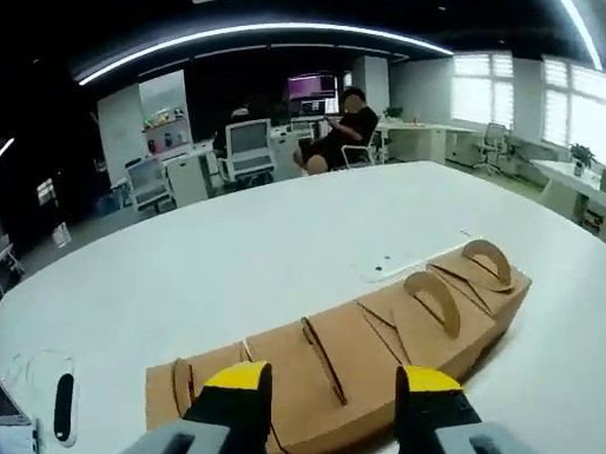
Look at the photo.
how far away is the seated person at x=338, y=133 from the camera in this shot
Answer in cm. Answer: 226.7 cm
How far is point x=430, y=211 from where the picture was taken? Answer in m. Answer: 0.549 m
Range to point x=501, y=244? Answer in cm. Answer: 38.5 cm
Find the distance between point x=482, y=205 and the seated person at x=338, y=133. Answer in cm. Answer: 190.7 cm
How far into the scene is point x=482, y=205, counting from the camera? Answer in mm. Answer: 557 mm
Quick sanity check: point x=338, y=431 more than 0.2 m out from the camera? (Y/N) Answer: N
